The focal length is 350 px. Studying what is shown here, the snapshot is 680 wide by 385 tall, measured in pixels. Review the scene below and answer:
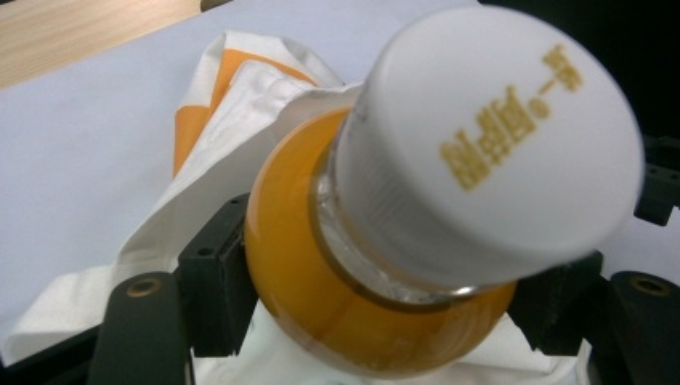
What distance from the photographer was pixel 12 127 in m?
0.247

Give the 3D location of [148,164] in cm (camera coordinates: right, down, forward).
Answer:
(-14.2, -2.1, 25.7)

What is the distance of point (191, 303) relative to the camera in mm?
70

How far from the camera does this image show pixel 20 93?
0.841 feet

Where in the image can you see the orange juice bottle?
[385,265]

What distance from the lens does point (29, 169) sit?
24.0 cm

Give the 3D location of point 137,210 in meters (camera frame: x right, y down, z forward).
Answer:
(-0.143, 0.013, 0.244)

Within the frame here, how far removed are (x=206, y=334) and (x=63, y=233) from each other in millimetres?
224

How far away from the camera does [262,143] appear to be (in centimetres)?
15.6

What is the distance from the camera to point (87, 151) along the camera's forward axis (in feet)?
0.825

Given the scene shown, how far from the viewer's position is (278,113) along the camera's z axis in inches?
6.13

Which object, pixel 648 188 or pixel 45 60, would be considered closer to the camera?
pixel 648 188

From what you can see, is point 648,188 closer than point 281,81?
No

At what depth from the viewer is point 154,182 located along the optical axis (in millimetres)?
253

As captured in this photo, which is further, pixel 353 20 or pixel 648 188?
pixel 353 20

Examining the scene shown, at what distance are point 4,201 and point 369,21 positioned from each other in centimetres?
33.6

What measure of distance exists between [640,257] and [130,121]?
479 mm

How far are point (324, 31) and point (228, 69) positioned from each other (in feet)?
0.530
